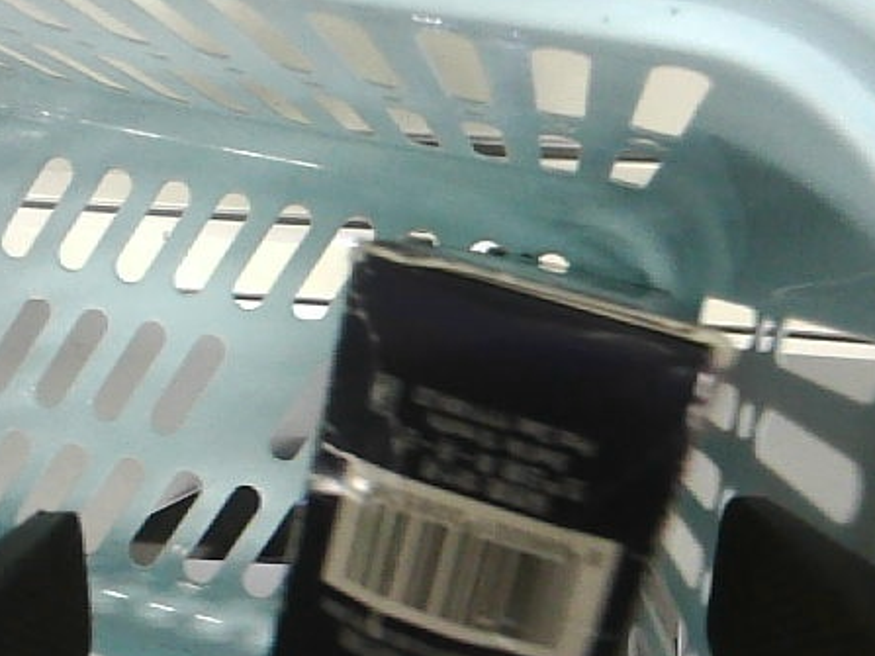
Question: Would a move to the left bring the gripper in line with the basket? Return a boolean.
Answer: true

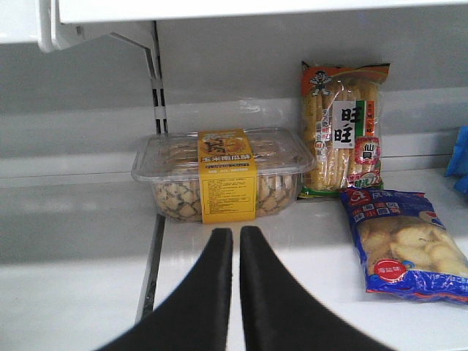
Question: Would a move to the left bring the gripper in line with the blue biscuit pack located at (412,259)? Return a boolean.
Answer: false

